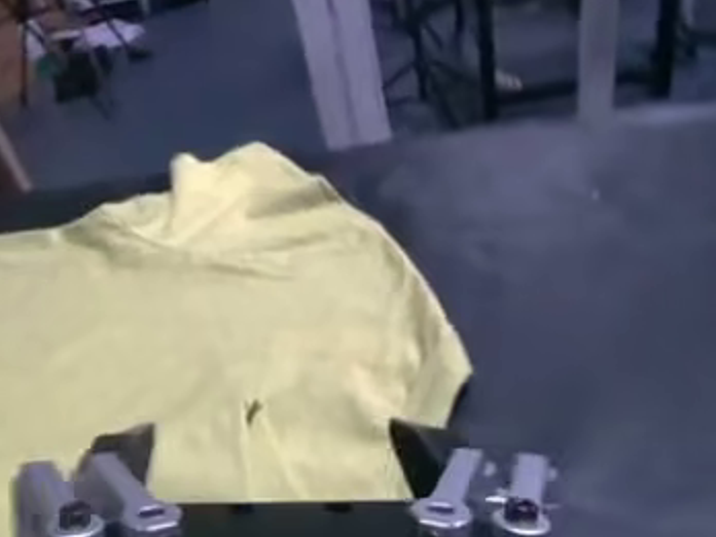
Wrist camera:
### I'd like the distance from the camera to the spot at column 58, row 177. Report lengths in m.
The spot at column 58, row 177 sits about 2.682 m away.

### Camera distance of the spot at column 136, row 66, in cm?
Roughly 381.7 cm.

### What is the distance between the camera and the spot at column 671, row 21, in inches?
About 83.5 in from the camera.

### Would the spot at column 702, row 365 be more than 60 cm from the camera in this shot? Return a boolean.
false

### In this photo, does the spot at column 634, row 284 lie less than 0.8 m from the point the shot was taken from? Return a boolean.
true

